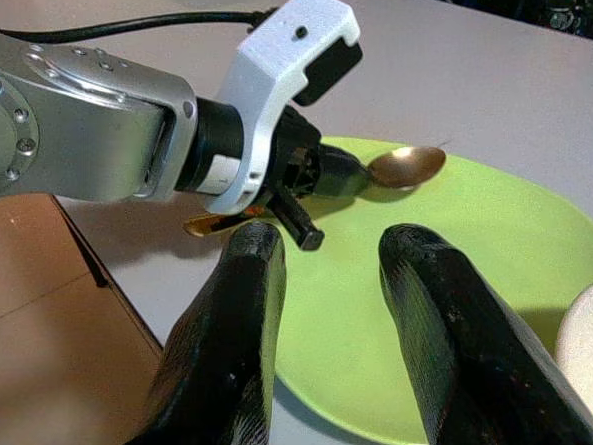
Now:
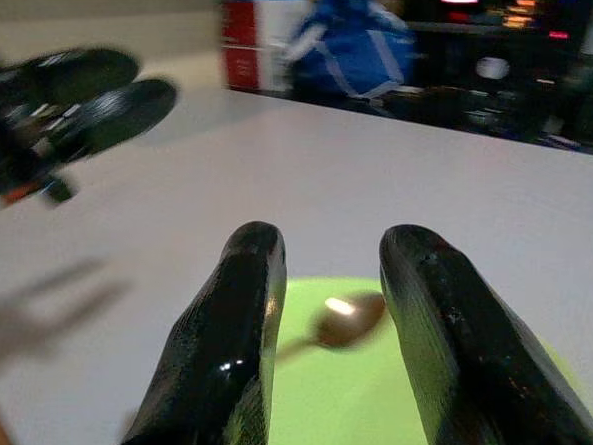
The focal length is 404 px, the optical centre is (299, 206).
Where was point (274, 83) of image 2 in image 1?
out of view
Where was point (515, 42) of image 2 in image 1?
out of view
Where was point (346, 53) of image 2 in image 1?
out of view
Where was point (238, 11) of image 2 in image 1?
out of view
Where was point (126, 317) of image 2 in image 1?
hidden
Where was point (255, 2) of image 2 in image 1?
out of view
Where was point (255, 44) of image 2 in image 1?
out of view
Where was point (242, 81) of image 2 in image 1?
out of view
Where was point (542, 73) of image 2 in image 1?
out of view
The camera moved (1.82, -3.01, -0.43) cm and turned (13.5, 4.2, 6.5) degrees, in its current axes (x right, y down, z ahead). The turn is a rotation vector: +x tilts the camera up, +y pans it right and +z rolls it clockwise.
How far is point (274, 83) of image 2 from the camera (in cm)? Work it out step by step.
In image 1: out of view, so can't triangulate
Estimated depth: about 100.6 cm
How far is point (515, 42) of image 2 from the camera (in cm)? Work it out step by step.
In image 1: out of view, so can't triangulate
Estimated depth: about 90.8 cm
